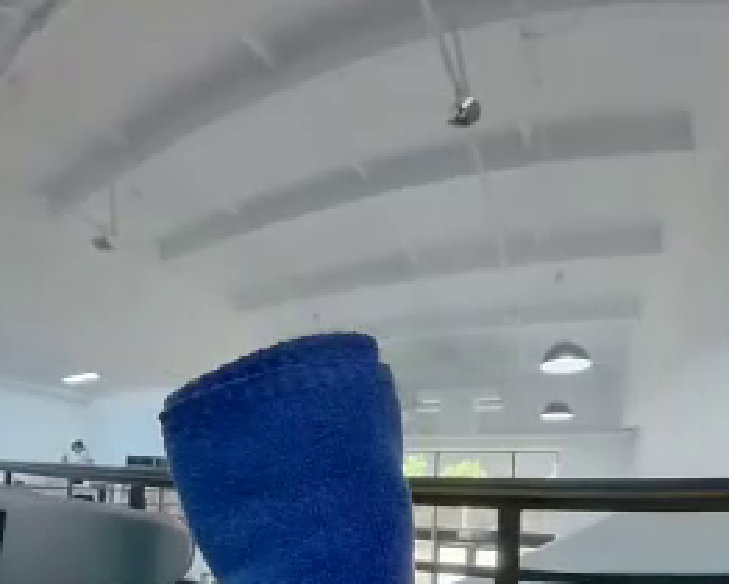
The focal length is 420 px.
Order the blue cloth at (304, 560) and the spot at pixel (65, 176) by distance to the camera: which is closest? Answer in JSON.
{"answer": "blue cloth at (304, 560)"}
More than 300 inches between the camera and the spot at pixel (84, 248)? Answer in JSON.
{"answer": false}
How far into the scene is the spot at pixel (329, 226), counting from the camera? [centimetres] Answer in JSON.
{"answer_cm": 464.0}
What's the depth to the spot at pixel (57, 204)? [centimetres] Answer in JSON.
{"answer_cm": 379.7}
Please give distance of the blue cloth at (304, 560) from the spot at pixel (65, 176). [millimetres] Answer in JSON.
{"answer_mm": 4578}
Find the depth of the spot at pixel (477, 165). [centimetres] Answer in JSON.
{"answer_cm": 367.4}
